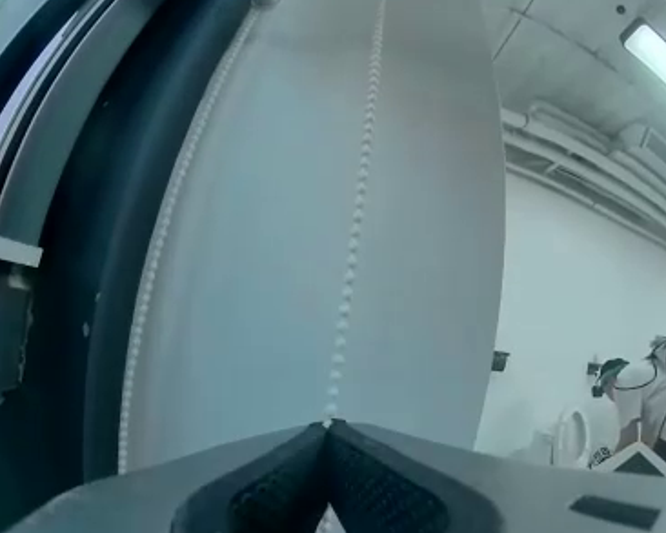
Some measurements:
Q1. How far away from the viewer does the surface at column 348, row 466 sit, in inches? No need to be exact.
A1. 3

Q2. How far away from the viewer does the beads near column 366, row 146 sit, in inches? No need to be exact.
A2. 7

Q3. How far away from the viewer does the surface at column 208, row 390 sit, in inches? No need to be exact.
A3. 6

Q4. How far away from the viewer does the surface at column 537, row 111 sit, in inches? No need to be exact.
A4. 57

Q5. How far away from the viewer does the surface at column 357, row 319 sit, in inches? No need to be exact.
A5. 6

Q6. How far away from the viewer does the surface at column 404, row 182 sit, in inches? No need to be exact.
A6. 7

